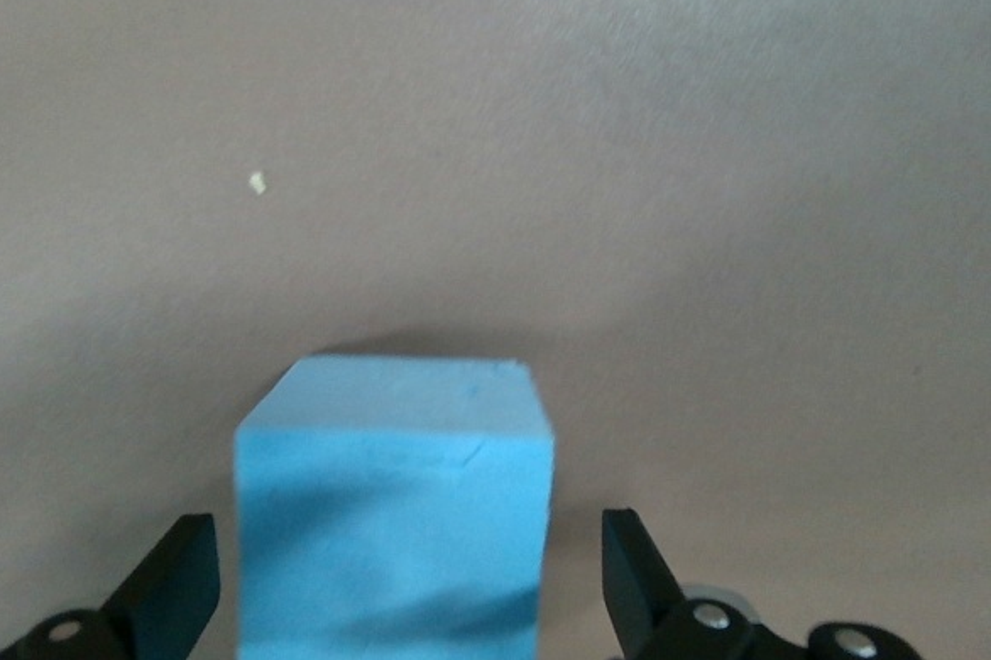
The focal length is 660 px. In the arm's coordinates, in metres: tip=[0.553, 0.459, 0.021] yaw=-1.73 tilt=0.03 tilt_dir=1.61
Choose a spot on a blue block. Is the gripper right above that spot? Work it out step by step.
Blue block: at (394, 527)
Going straight down, the gripper lands at: (410, 523)
Error right in the image ≈ 0.001 m
Error up in the image ≈ 0.020 m
Image right, in the arm's axes = (cos(yaw), sin(yaw)) = (cos(-1.73), sin(-1.73)) = (-0.159, -0.987)
Image up, in the arm's axes = (-sin(yaw), cos(yaw)) = (0.987, -0.159)
Move = error right × image right + error up × image up = 0.001 × (-0.159, -0.987) + 0.020 × (0.987, -0.159) = (0.020, -0.004) m
Target = tip + move = (0.553, 0.459) + (0.020, -0.004) = (0.573, 0.455) m
Distance to move = √(0.020² + (-0.004)²) = 0.02040 m
Lined up (within 0.02 m)? 0.02040 ≥ 0.02, so no
